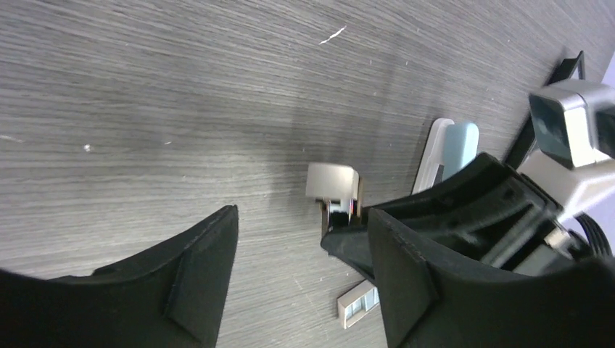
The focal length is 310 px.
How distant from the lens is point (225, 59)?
0.570ft

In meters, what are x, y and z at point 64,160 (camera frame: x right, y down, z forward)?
(-0.114, -0.007, 0.145)

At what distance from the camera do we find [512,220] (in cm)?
16.0

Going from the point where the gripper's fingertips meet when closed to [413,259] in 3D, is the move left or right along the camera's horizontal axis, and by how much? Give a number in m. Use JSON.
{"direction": "right", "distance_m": 0.032}

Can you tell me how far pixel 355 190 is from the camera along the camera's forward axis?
0.19m

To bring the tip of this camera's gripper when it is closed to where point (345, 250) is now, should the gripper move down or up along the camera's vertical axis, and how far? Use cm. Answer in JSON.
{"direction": "down", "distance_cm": 3.1}

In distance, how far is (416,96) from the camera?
28.2 centimetres

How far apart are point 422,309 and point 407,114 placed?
0.23 m

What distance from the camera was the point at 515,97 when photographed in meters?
0.40

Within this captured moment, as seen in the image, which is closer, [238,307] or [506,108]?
[238,307]

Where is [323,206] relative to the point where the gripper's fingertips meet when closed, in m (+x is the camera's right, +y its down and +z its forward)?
(0.013, 0.003, 0.059)

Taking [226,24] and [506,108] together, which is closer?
[226,24]

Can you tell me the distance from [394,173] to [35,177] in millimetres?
260

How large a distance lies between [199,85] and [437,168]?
0.778 feet

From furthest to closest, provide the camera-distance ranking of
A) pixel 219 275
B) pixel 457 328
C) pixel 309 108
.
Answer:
1. pixel 309 108
2. pixel 219 275
3. pixel 457 328

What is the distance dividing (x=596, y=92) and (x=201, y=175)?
0.21 m

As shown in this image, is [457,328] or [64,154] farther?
[64,154]

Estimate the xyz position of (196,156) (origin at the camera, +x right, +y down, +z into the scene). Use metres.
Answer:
(-0.064, -0.012, 0.182)

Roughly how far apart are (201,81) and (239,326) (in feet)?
0.60

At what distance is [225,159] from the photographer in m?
0.19

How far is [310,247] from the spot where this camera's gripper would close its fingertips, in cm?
12.1

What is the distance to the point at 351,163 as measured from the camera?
10.22 inches

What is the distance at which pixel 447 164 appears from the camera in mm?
296

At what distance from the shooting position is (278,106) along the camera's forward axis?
0.667ft

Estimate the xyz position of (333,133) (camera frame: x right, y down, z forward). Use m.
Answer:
(0.020, -0.033, 0.238)

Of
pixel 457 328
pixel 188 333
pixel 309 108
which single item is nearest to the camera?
pixel 457 328
